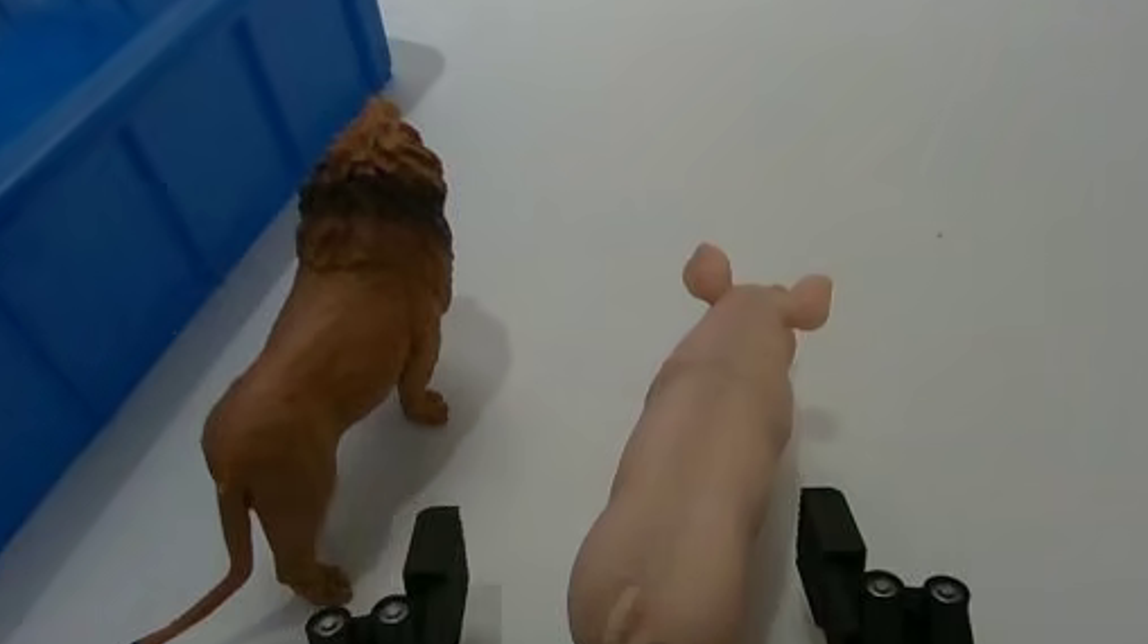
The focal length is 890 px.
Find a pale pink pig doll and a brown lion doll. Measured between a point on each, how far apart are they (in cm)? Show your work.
Pale pink pig doll: at (712, 434), depth ≈ 16.5 cm
Brown lion doll: at (351, 344), depth ≈ 17.4 cm
Offset in the image plane ≈ 7.1 cm
Depth offset = 17.4 - 16.5 = 0.9 cm
Total distance = sqrt(offset in the image plane^2 + depth offset^2) = sqrt(7.1^2 + 0.9^2) = 7.2 cm
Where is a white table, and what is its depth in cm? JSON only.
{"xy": [1065, 96], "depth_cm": 28.9}
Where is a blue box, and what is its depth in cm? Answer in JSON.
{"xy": [89, 138], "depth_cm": 19.0}
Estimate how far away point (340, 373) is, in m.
0.172
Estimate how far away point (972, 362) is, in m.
0.223
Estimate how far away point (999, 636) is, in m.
0.179
